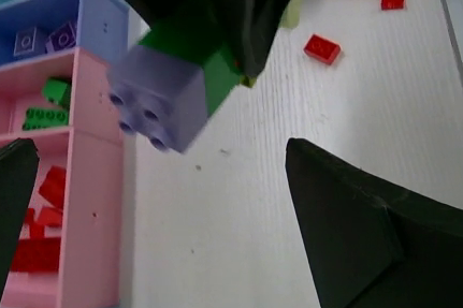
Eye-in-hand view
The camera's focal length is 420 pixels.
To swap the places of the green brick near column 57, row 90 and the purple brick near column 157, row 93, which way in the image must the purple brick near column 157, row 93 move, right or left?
left
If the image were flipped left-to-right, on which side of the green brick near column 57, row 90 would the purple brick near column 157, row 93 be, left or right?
left
